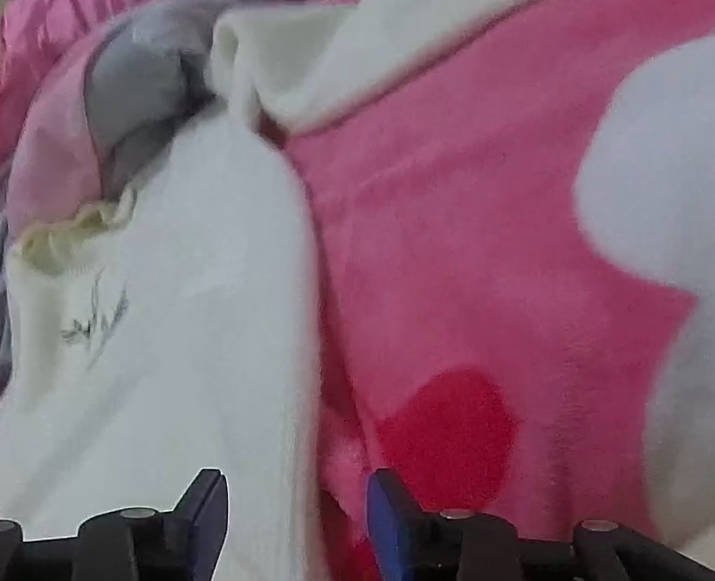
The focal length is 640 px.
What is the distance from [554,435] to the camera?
165 mm

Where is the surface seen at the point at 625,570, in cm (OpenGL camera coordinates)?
(3.8, -3.8, -7.9)

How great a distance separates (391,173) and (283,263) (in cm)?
6.6

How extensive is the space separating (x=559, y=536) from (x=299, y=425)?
3.94 inches

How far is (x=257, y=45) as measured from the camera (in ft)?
1.468

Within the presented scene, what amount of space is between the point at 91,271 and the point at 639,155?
1.814 feet

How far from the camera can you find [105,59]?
1.812ft

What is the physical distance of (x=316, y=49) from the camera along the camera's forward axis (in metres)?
0.452

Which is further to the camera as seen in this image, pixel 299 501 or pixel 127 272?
pixel 127 272

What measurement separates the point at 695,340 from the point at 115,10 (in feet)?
2.243

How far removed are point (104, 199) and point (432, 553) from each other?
0.649 metres

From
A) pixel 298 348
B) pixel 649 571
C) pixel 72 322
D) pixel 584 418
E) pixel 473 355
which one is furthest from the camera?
pixel 72 322

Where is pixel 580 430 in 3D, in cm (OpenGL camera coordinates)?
(5.9, -3.6, -16.1)

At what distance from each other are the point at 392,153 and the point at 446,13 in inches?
3.89

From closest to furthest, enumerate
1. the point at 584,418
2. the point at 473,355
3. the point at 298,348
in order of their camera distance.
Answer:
the point at 584,418
the point at 473,355
the point at 298,348

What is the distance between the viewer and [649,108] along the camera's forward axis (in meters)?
0.198

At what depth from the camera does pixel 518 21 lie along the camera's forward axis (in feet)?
0.979

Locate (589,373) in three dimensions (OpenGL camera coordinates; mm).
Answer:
(62, -21, -166)

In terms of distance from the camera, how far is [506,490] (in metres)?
0.167

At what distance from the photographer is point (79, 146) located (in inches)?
24.14

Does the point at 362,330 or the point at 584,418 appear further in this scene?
the point at 362,330

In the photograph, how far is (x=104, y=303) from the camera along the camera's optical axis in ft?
1.736

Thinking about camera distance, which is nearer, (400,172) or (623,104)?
(623,104)
